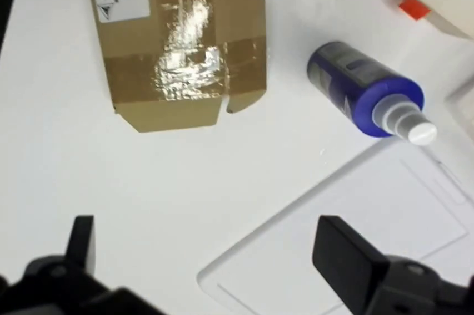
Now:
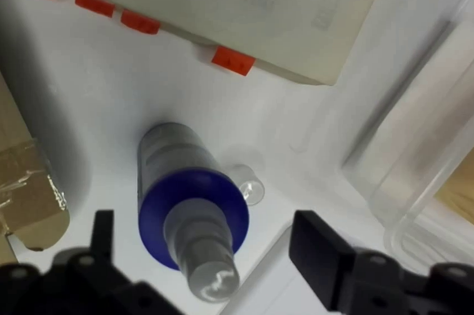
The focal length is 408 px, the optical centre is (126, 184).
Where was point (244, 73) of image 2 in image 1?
[417, 18]
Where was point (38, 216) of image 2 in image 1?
[248, 89]
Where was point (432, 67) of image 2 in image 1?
out of view
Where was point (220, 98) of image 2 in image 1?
[384, 31]
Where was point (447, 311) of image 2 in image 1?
on the gripper
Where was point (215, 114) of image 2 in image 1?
[376, 42]
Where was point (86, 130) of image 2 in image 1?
[281, 34]
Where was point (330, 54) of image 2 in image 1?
out of view
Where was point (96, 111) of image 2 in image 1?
[294, 22]
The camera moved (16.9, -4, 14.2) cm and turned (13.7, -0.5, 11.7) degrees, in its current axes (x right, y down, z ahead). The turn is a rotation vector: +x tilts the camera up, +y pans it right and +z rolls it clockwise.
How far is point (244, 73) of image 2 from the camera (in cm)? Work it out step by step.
Same point in image 1: (417, 18)
Lens distortion: small
Corrected for the turn = (417, 18) rotated by (-13.7, 0.5, -11.7) degrees = (372, 72)
Parallax in x = 372 - 244 = 128 px
Pixels from centre = 372 - 126 = 246 px
Depth = (focal length * move right - pixels from centre * move ahead) / parallax = (408 * 16.9 - 246 * 14.2) / 128 = (6895.2 - 3493.2) / 128 = 3402 / 128 = 26.6 cm
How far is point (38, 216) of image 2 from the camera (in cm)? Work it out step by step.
Same point in image 1: (248, 89)
Lens distortion: small
Corrected for the turn = (248, 89) rotated by (-13.7, 0.5, -11.7) degrees = (236, 165)
Parallax in x = 236 - 38 = 198 px
Pixels from centre = 236 - 126 = 110 px
Depth = (focal length * move right - pixels from centre * move ahead) / parallax = (408 * 16.9 - 110 * 14.2) / 198 = (6895.2 - 1562) / 198 = 5333.2 / 198 = 26.9 cm
